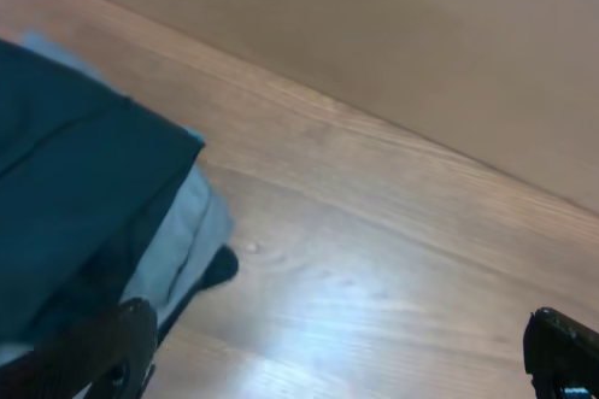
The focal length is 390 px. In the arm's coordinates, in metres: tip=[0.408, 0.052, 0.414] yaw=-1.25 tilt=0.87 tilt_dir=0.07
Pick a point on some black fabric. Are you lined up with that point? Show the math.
Black fabric: at (75, 162)
Where the gripper would land if lowered straight down: (242, 331)
Error right in the image ~ -0.166 m
Error up in the image ~ 0.136 m
Image right, in the arm's axes = (cos(yaw), sin(yaw)) = (cos(-1.25), sin(-1.25)) = (0.315, -0.949)
Image up, in the arm's axes = (-sin(yaw), cos(yaw)) = (0.949, 0.315)
Move = error right * image right + error up * image up = -0.166 * (0.315, -0.949) + 0.136 * (0.949, 0.315) = (0.077, 0.200) m
Target = tip + move = (0.408, 0.052) + (0.077, 0.200) = (0.485, 0.252) m
Length of the move = sqrt(0.077**2 + 0.200**2) = 0.214 m
Lined up (within 0.02 m)? 0.214 >= 0.02, so no
